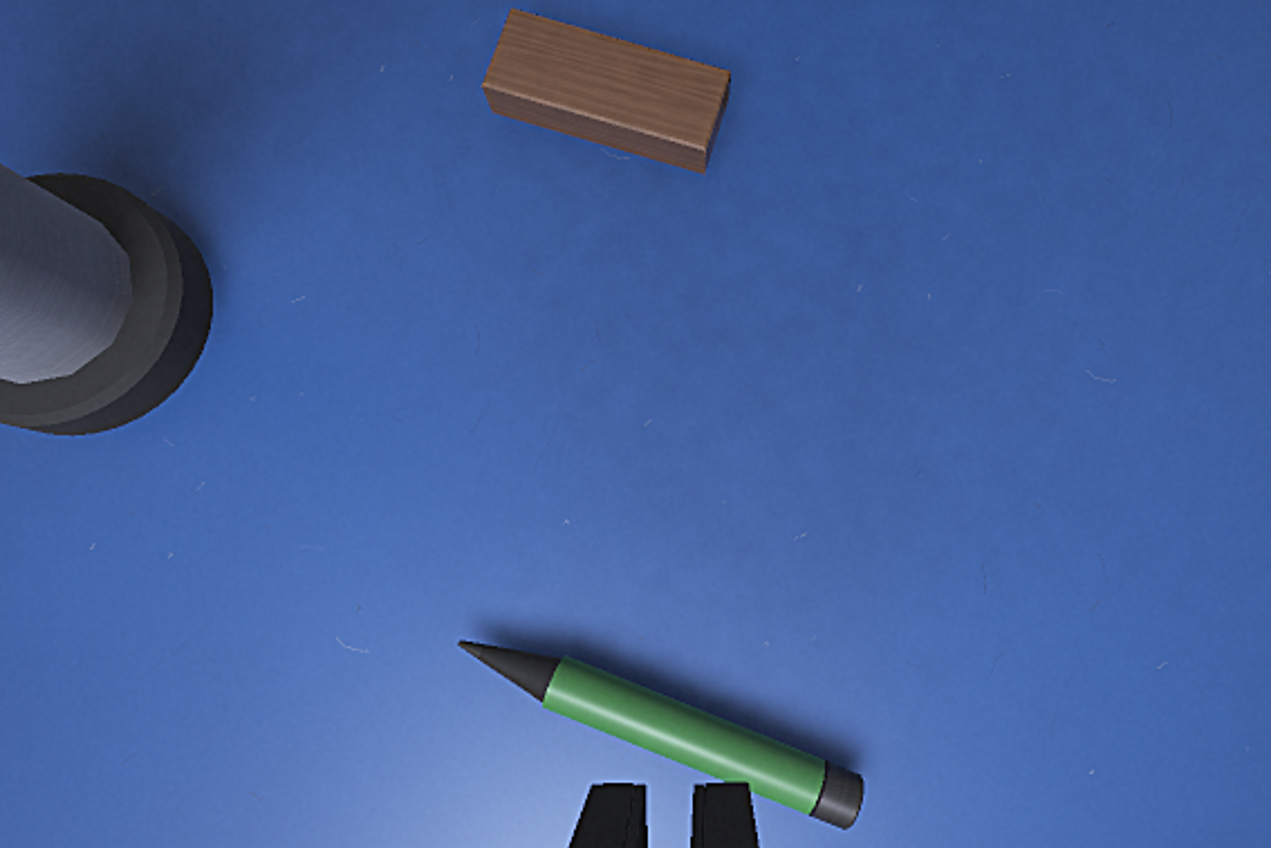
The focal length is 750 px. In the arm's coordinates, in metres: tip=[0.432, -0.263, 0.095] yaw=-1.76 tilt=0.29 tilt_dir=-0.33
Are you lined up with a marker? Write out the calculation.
Marker: at (682, 732)
Where the gripper would land: (677, 733)
Gap right in the picture ~ 0.002 m
Gap up in the picture ~ 0.000 m
Picture right, in the arm's axes = (cos(yaw), sin(yaw)) = (cos(-1.76), sin(-1.76)) = (-0.188, -0.982)
Picture up, in the arm's axes = (-sin(yaw), cos(yaw)) = (0.982, -0.188)
Move = gap right * picture right + gap up * picture up = 0.002 * (-0.188, -0.982) + 0.000 * (0.982, -0.188) = (0.000, -0.002) m
New position = tip + move = (0.432, -0.263) + (0.000, -0.002) = (0.432, -0.265) m
Length of the move = sqrt(0.000**2 + (-0.002)**2) = 0.002 m
Lined up (within 0.02 m)? 0.002 < 0.02, so yes
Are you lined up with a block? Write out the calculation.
Block: at (606, 90)
Where the gripper would land: (677, 733)
Gap right in the picture ~ -0.025 m
Gap up in the picture ~ 0.224 m
Picture right, in the arm's axes = (cos(yaw), sin(yaw)) = (cos(-1.76), sin(-1.76)) = (-0.188, -0.982)
Picture up, in the arm's axes = (-sin(yaw), cos(yaw)) = (0.982, -0.188)
Move = gap right * picture right + gap up * picture up = -0.025 * (-0.188, -0.982) + 0.224 * (0.982, -0.188) = (0.225, -0.018) m
New position = tip + move = (0.432, -0.263) + (0.225, -0.018) = (0.657, -0.281) m
Length of the move = sqrt(0.225**2 + (-0.018)**2) = 0.226 m
Lined up (within 0.02 m)? 0.226 >= 0.02, so no
